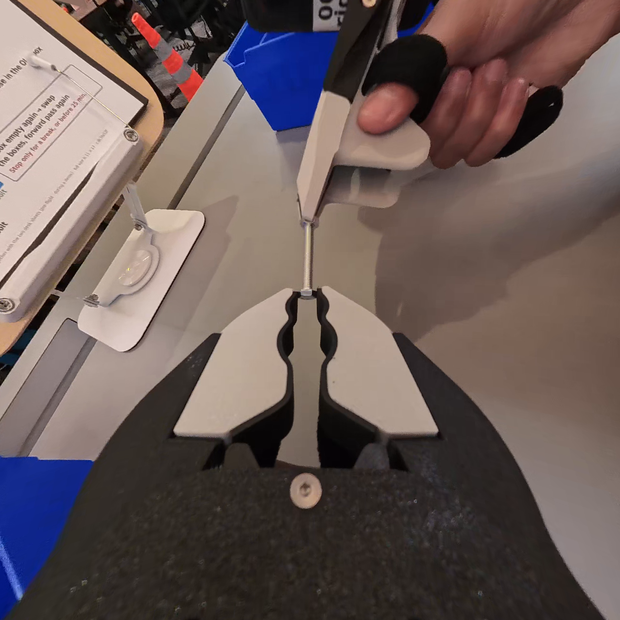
### Pick the farther one: the grey counter located at <503, 335> or point <208, 582>.
The grey counter located at <503, 335>

### whether the slim silver threaded bolt located at <308, 258> is farther from the viewer than point <92, 267>
No

### Which is farther out, point <136, 330> or point <198, 390>?
Point <136, 330>

### What is the distance between the camera and point <205, 356>?
8.4 centimetres

### Roughly how far is the slim silver threaded bolt located at <308, 258> from the grey counter located at <503, 335> in the actual scene?
15.3 centimetres

### Need depth of point <556, 608> from the camera.
3.7 centimetres

### Depth estimate for point <116, 306>, please.
38.1 centimetres

